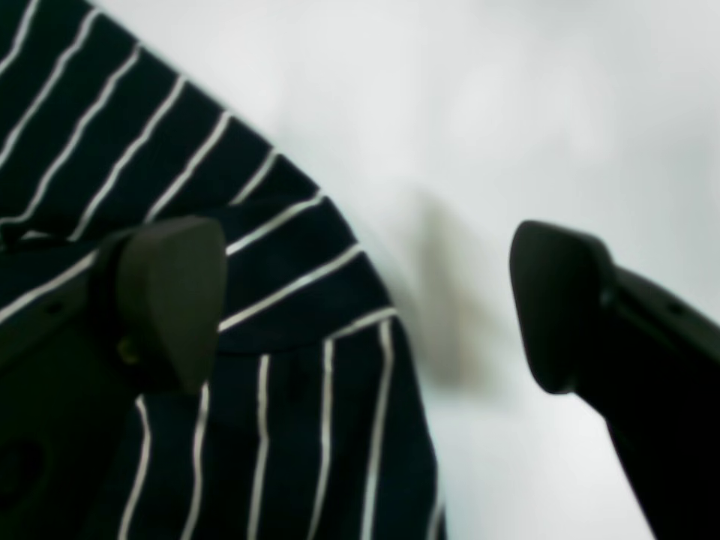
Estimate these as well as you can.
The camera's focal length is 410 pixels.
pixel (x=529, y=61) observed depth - 15 centimeters
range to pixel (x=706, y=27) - 14 centimeters
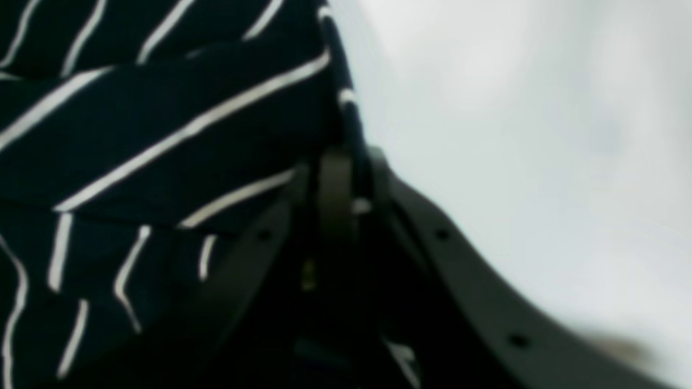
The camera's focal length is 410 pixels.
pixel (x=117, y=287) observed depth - 15 centimeters
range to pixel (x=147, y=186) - 14 centimeters
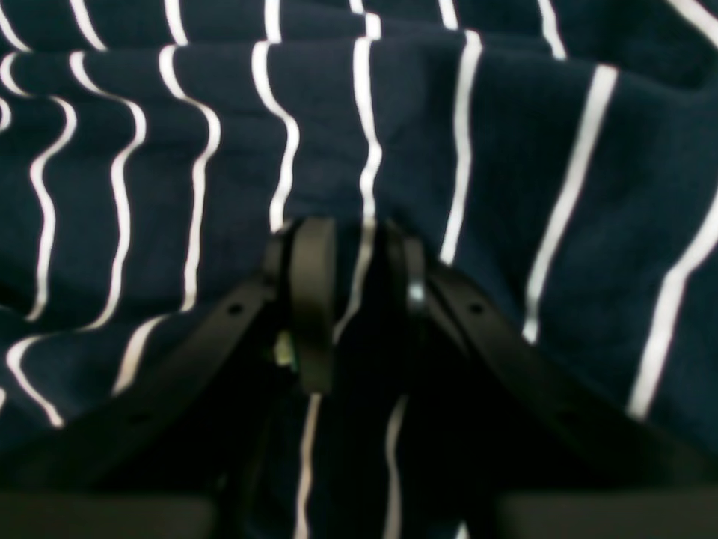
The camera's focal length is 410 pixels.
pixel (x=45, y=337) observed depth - 11 centimeters
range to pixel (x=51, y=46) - 13 centimeters
